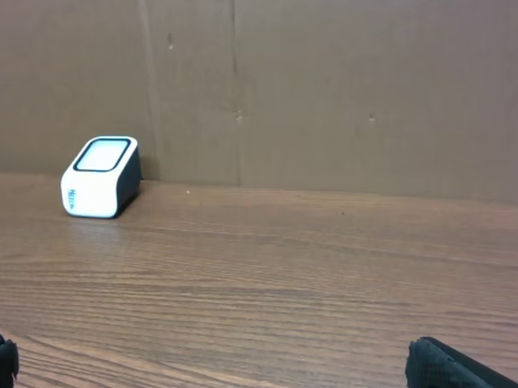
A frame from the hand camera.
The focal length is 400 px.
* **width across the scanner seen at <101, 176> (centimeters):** 11.8
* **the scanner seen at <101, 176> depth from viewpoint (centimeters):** 55.7
